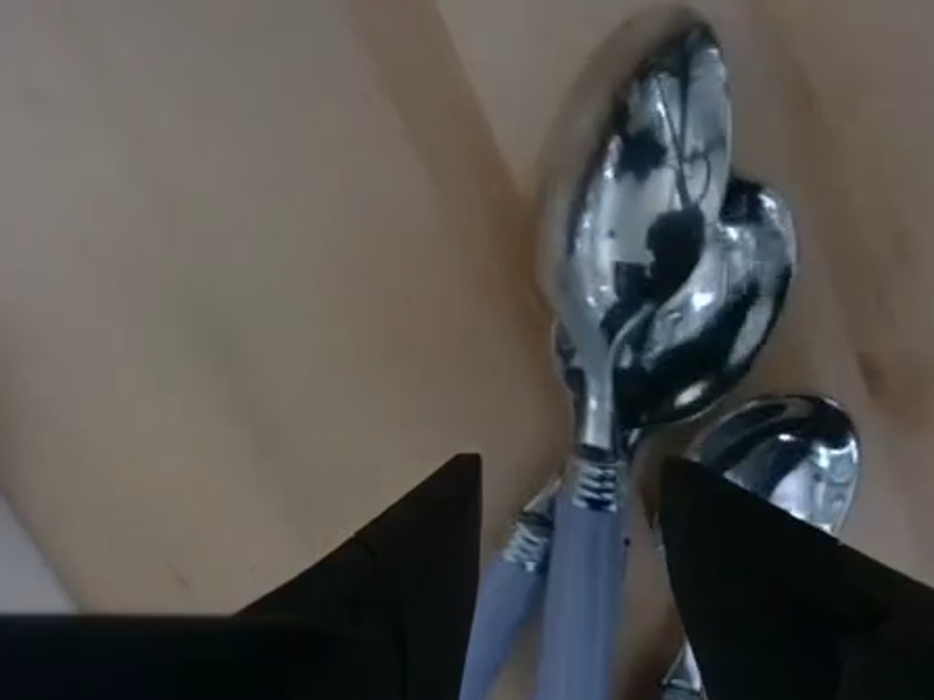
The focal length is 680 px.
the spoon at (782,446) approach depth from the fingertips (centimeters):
1.0
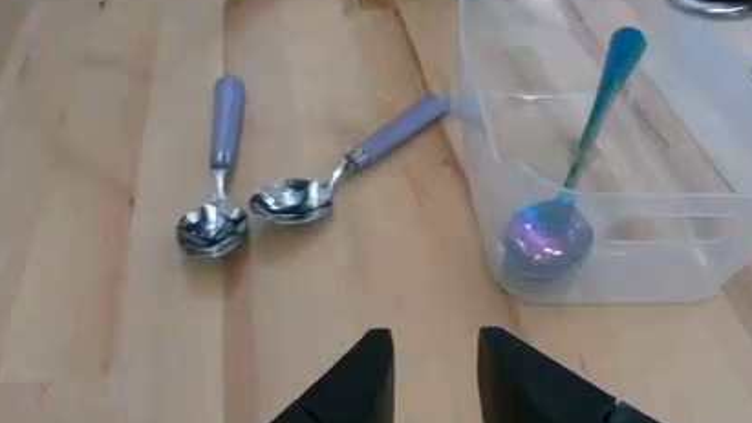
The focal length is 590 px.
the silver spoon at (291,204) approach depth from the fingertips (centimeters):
19.7
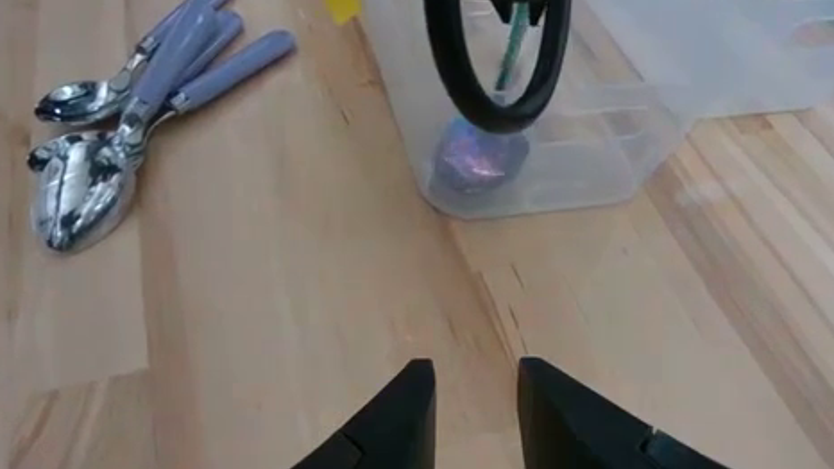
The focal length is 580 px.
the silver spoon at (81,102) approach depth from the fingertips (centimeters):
19.9
